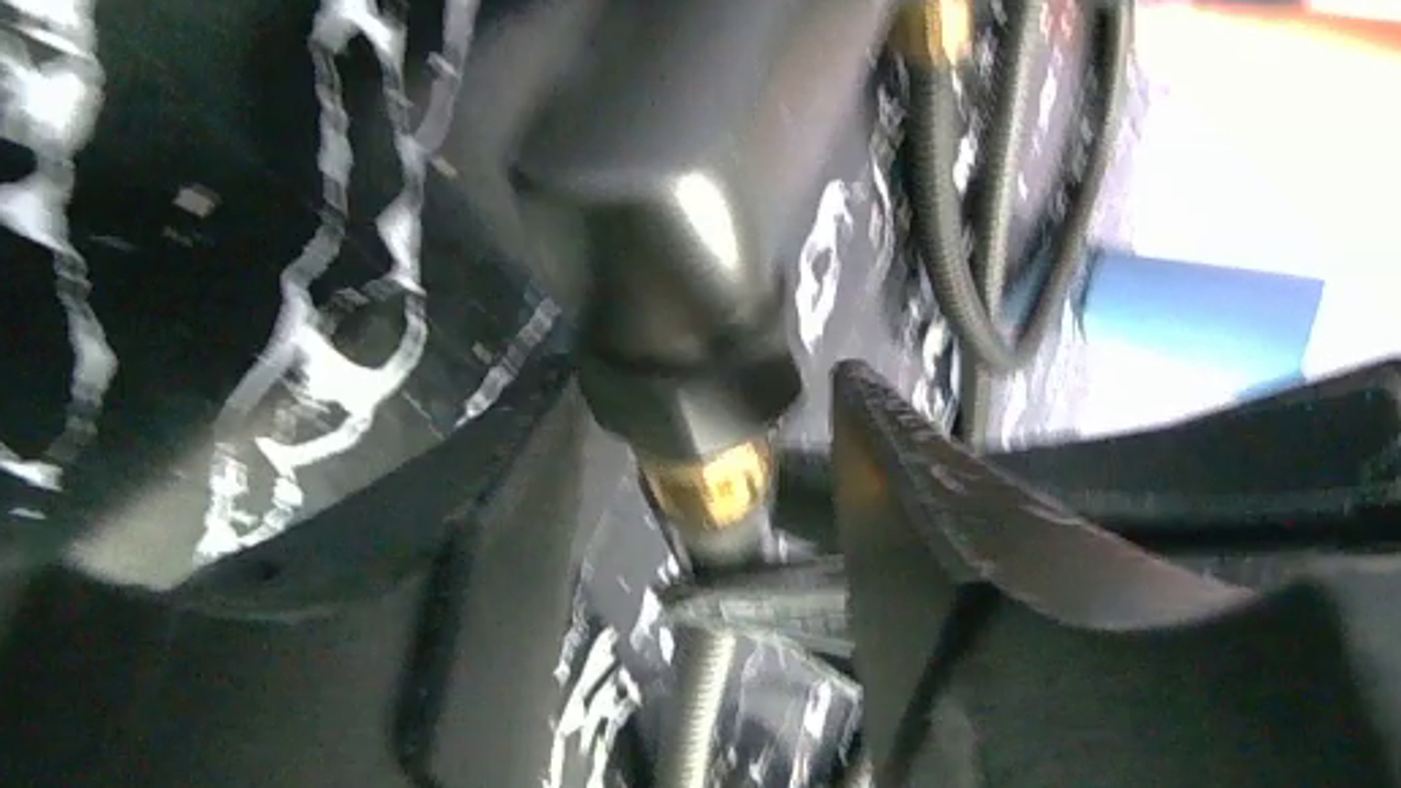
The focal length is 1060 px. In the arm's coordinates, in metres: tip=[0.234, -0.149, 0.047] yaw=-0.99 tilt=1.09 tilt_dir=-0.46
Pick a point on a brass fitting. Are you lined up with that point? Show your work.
Brass fitting: pixel (718, 493)
Where the gripper would land if lowered vertically: (480, 311)
Gap right in the picture: about 0.003 m
Gap up in the picture: about -0.020 m
Picture right, in the arm's axes = (cos(yaw), sin(yaw)) = (cos(-0.99), sin(-0.99)) = (0.549, -0.836)
Picture up, in the arm's axes = (-sin(yaw), cos(yaw)) = (0.836, 0.549)
Move = gap right * picture right + gap up * picture up = 0.003 * (0.549, -0.836) + (-0.020) * (0.836, 0.549) = (-0.015, -0.013) m
Target = tip + move = (0.234, -0.149) + (-0.015, -0.013) = (0.219, -0.162) m
Length of the move = sqrt((-0.015)^2 + (-0.013)^2) = 0.01985 m
Lined up (within 0.02 m)? 0.01985 < 0.02, so yes
